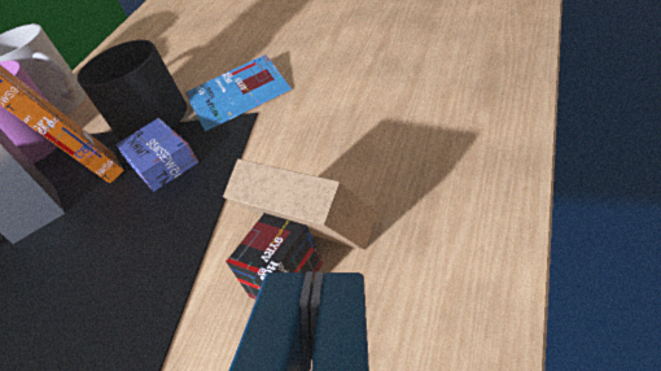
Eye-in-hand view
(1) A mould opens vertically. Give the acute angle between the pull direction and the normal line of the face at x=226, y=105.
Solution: roughly 11 deg
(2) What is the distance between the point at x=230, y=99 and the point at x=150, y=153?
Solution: roughly 123 millimeters
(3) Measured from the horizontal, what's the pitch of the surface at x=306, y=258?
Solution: roughly 90 deg
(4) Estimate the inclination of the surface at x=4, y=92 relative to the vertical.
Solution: roughly 0 deg
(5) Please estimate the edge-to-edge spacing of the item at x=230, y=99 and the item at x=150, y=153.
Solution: roughly 32 millimeters
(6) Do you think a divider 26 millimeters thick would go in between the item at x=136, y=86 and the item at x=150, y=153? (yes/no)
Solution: no
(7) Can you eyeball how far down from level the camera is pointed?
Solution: roughly 41 deg
